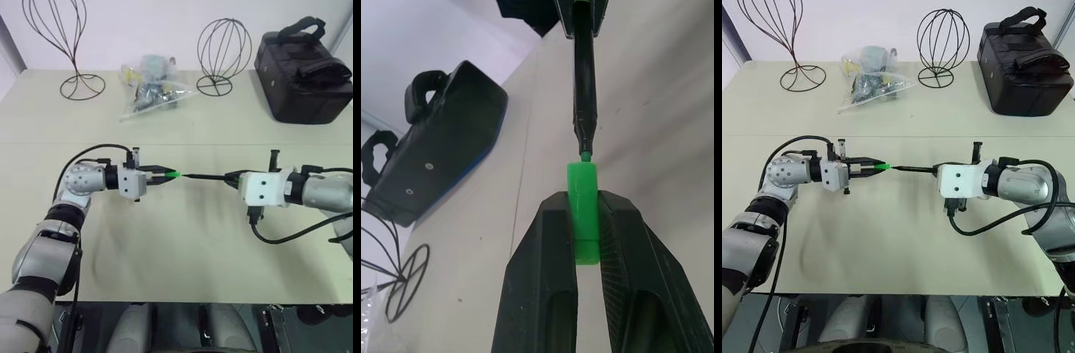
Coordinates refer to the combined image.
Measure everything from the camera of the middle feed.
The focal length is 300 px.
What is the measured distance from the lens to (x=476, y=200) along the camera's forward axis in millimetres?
445

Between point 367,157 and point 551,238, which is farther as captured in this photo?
point 367,157

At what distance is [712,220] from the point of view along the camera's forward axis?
14.3 centimetres

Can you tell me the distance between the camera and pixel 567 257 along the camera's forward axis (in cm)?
6.6

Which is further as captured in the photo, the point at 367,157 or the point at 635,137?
the point at 367,157

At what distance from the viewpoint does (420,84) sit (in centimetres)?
55.4

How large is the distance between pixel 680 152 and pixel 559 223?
0.138 meters

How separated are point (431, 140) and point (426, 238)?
181mm

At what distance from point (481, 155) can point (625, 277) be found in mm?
478

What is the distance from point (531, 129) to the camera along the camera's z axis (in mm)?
419

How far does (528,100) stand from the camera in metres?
0.502

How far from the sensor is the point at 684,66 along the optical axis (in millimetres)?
220

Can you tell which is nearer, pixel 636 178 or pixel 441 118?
pixel 636 178

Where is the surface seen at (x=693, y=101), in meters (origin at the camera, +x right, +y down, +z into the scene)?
(0.106, -0.051, 0.195)

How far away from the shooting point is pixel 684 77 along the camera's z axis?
0.214 metres

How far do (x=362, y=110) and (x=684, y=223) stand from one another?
111.1cm

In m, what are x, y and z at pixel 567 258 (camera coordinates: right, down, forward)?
(0.007, 0.018, 0.065)
